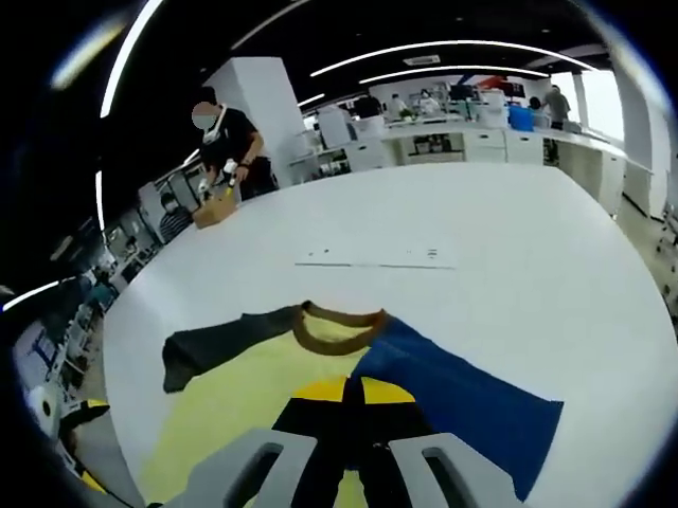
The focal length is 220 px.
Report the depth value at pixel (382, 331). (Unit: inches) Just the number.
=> 9.8
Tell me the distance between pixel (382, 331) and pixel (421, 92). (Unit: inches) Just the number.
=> 235.9
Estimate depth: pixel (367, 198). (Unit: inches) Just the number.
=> 23.9
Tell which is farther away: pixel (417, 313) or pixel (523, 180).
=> pixel (523, 180)
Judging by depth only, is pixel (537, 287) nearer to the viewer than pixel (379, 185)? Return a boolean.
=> true
